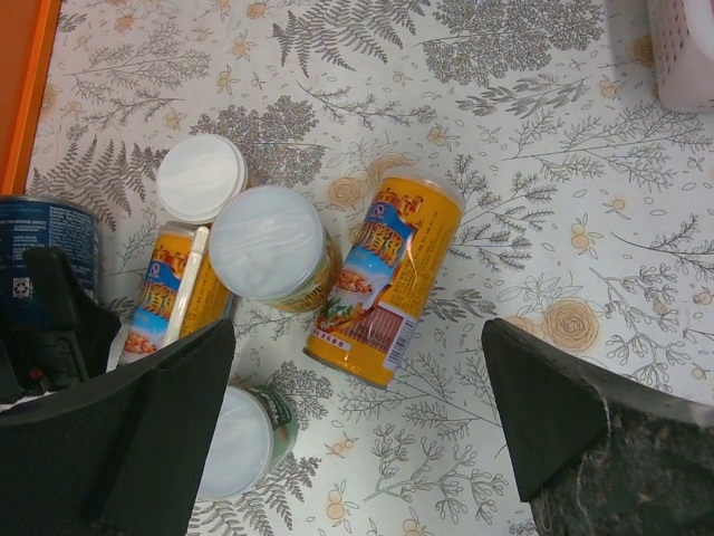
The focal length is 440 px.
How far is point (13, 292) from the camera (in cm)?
28.0
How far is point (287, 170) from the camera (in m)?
0.38
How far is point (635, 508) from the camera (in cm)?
6.9
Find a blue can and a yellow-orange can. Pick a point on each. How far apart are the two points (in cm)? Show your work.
Blue can: at (34, 222), depth ≈ 30.0 cm
Yellow-orange can: at (368, 318), depth ≈ 27.8 cm
Gap across the image ≈ 24.1 cm
Depth gap = 30.0 - 27.8 = 2.2 cm
Total distance = √(gap across the image² + depth gap²) = √(24.1² + 2.2²) = 24.2 cm
